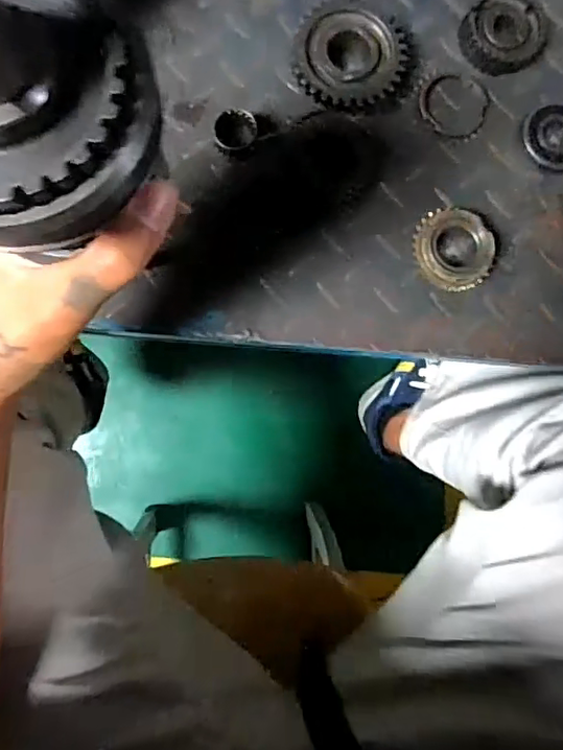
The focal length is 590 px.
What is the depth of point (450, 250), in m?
0.387
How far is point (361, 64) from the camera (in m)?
0.397
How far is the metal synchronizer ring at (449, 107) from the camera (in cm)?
42.9
